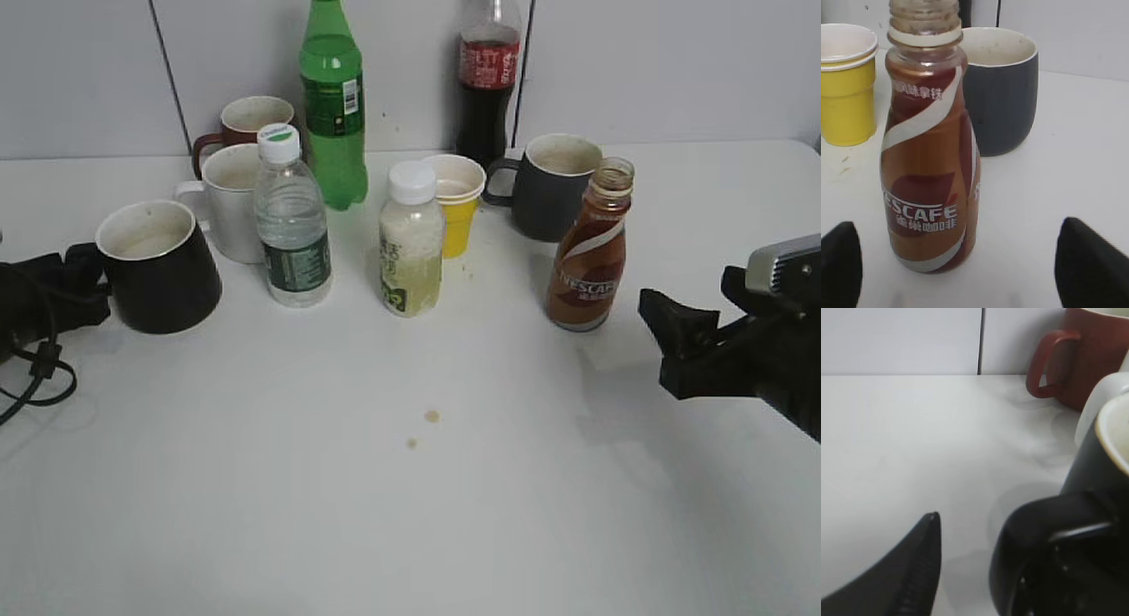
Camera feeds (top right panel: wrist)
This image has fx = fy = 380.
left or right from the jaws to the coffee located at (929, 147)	Left
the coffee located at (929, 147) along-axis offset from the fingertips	6.1 centimetres
